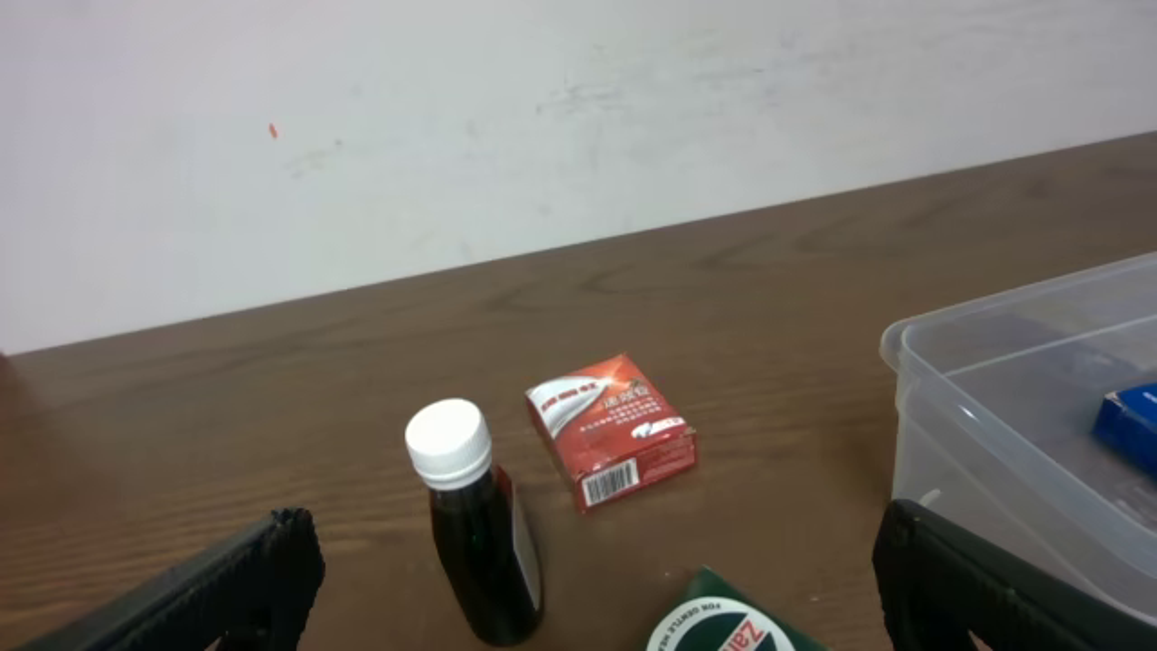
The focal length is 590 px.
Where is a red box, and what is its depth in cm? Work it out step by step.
Pixel: (608, 424)
Edge pixels: (556, 451), (667, 403)
Span in the image = √((667 − 556)² + (451 − 403)²) = 121 px
Real span ≈ 6.7 cm
Distance = focal length × real span / span in the image = 590 × 6.7 / 121 = 32.7 cm
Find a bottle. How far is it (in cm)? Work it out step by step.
Pixel: (483, 541)
Edge pixels: (434, 536), (520, 508)
Span in the image = √((520 − 434)² + (536 − 508)²) = 90 px
Real span ≈ 3.7 cm
Distance = focal length × real span / span in the image = 590 × 3.7 / 90 = 24.3 cm
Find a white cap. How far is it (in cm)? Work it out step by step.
Pixel: (447, 434)
Edge pixels: (435, 402), (463, 486)
Span in the image = √((463 − 435)² + (486 − 402)²) = 89 px
Real span ≈ 3.4 cm
Distance = focal length × real span / span in the image = 590 × 3.4 / 89 = 22.5 cm
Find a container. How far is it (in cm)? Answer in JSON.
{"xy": [1009, 362], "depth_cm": 27.7}
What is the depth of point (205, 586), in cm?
6.9
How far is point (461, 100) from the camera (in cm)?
53.5
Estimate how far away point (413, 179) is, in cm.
56.6
